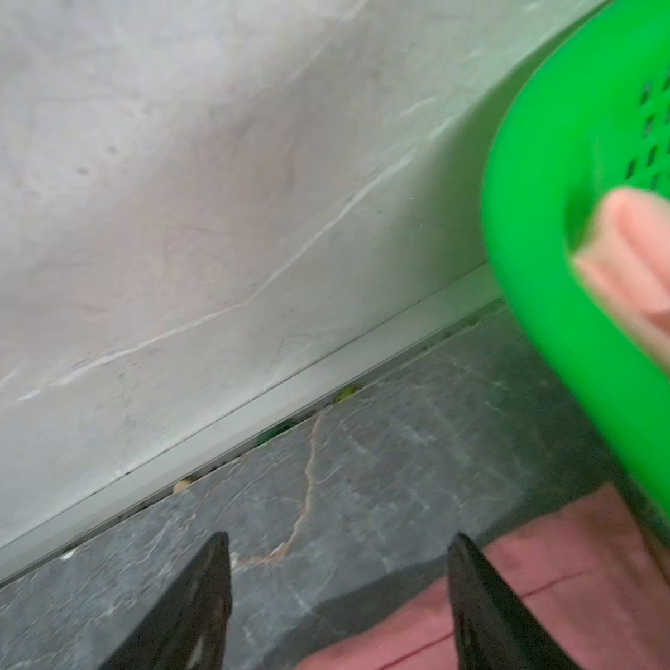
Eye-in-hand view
Suppose the photo fades out column by column, beginning on the left. Is the cloth at column 599, row 580 gone before the middle of the picture? Return JSON. -> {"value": "no"}
For a grab at the centre of this view, which way should the robot correct to get the cloth at column 599, row 580, left or right? Return JSON. -> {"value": "right"}
